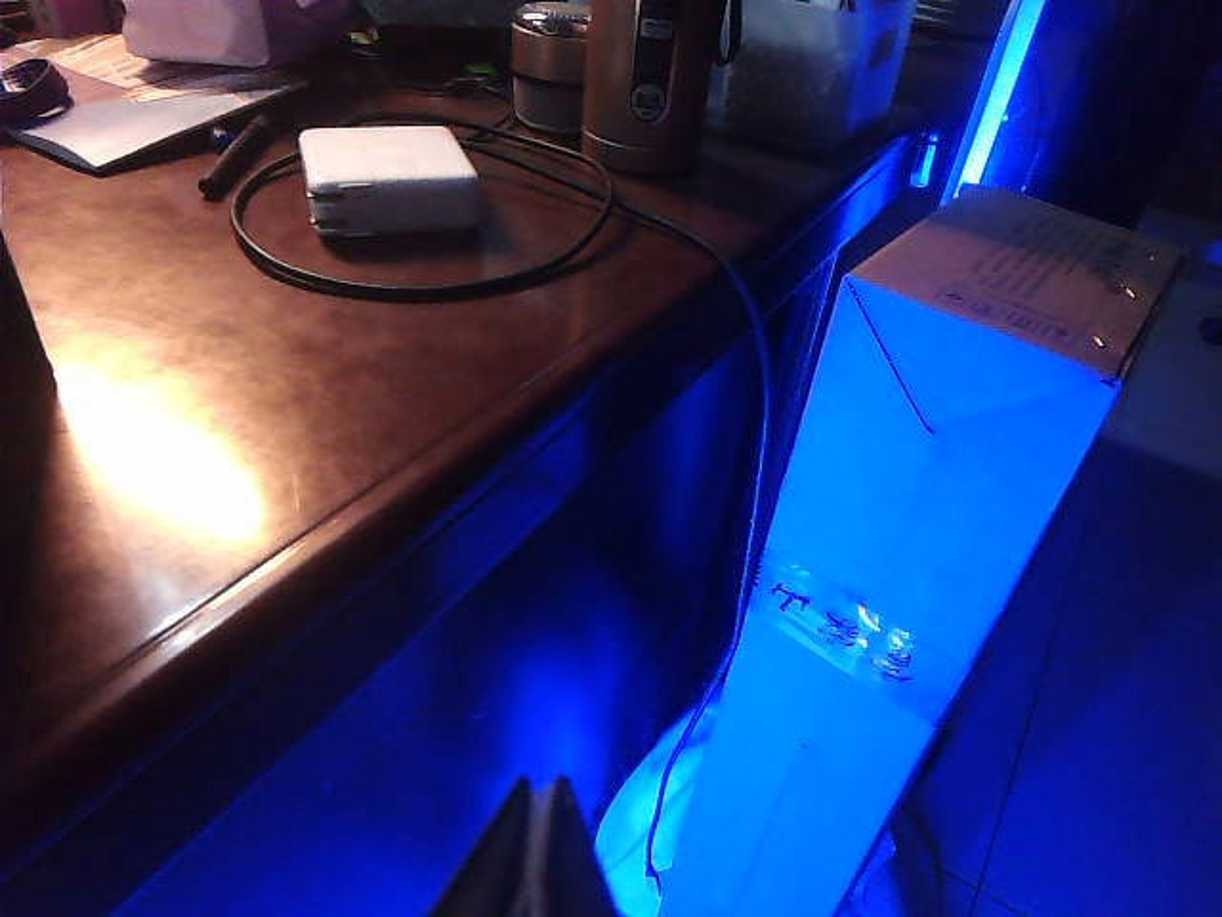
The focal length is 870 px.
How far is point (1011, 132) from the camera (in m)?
0.66
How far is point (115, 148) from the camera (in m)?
0.46
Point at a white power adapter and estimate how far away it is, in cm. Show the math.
Position in the image: (375, 180)
Edges: (306, 183), (476, 176)
Span in the image = √((476 − 306)² + (183 − 176)²) = 170 px
Actual span ≈ 7.7 cm
Depth = focal length × actual span / span in the image = 870 × 7.7 / 170 = 39.4 cm
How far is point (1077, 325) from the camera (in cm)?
34.7
